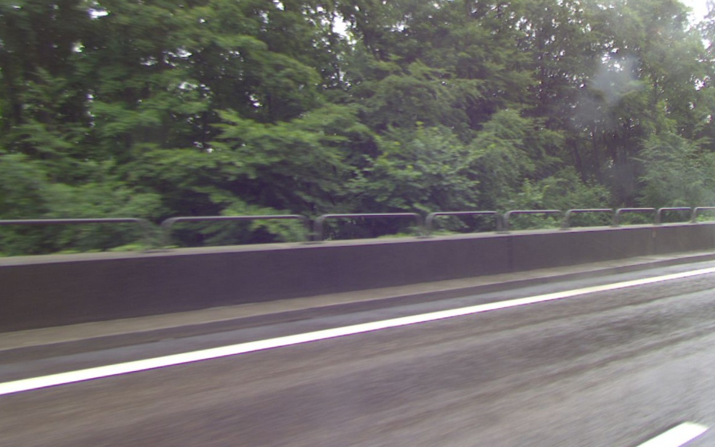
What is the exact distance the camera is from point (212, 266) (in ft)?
25.5

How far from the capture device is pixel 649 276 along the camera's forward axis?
11294 millimetres

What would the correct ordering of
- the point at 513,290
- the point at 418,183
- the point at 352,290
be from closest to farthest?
1. the point at 352,290
2. the point at 513,290
3. the point at 418,183

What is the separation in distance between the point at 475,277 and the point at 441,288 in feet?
4.52

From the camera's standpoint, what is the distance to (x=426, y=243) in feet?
32.6

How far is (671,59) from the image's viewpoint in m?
35.1

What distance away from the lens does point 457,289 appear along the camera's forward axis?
9.33 m

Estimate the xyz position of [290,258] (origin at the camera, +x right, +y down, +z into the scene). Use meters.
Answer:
(-0.90, 0.45, 8.44)

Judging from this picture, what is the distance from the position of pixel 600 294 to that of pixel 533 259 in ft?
7.21

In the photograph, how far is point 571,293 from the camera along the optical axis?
935 cm

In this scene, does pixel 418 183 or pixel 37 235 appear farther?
pixel 418 183

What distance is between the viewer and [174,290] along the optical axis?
752 cm

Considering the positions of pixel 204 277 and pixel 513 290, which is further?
pixel 513 290

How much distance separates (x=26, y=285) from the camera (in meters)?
6.60

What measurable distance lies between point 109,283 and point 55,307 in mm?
567

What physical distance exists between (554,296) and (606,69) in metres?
31.9

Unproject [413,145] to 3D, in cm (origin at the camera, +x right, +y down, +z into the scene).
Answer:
(170, -224, 1810)

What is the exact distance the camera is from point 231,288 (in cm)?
789

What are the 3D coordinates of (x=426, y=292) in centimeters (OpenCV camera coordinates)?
(101, 96, 886)

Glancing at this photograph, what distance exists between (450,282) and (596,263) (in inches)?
167

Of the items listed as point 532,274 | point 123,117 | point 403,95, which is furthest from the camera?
point 403,95

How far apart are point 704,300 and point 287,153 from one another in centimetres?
946
